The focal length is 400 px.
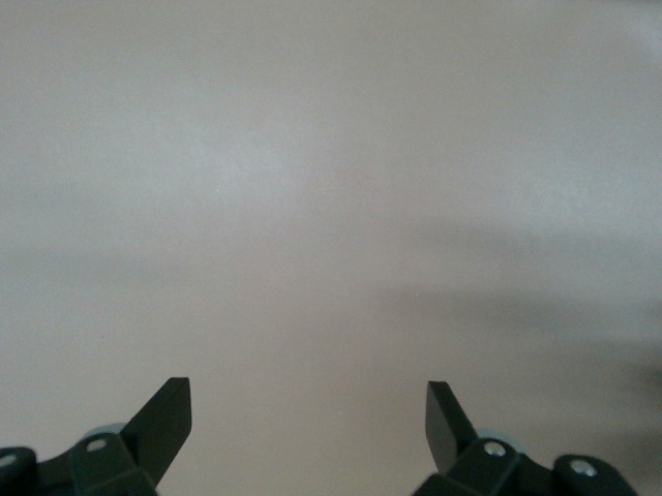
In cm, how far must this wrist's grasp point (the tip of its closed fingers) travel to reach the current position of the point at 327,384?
40.8

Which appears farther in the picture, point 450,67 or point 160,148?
point 160,148

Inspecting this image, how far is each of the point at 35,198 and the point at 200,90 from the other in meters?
0.28

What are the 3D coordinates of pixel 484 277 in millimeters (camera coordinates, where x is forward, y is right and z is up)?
(524, 197, -33)

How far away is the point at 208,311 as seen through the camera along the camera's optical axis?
55.3cm

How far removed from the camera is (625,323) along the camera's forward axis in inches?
20.43

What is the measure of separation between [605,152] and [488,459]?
0.53 m

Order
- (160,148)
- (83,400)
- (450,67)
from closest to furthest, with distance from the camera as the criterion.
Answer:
1. (450,67)
2. (160,148)
3. (83,400)

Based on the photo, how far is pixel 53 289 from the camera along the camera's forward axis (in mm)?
564

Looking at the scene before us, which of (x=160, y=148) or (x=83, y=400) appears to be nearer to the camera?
(x=160, y=148)

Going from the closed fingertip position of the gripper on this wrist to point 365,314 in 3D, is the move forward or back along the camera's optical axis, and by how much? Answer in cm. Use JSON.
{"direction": "forward", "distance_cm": 37.5}

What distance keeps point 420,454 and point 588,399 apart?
23.7 cm

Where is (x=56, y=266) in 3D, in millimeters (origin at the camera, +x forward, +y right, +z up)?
(559, -391, -19)

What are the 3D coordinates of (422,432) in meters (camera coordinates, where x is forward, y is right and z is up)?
(0.553, 0.122, -0.250)

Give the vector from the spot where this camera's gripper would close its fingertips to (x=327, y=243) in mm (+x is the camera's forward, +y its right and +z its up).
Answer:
(368, 1, 74)

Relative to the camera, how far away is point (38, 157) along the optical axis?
1.781 feet

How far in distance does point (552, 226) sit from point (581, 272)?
71 millimetres

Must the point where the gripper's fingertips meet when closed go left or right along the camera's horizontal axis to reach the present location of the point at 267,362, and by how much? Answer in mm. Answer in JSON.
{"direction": "left", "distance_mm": 82}

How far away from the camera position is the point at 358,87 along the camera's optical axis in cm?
50.6

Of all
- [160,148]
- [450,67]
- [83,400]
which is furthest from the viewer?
[83,400]

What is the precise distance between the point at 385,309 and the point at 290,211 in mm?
182

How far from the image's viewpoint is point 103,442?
0.349ft

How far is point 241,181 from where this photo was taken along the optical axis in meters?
0.53

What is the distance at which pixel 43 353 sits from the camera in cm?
57.6

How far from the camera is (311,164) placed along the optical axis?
1.711ft

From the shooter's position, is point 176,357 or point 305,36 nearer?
point 305,36

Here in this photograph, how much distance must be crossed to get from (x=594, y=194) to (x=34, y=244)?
754mm
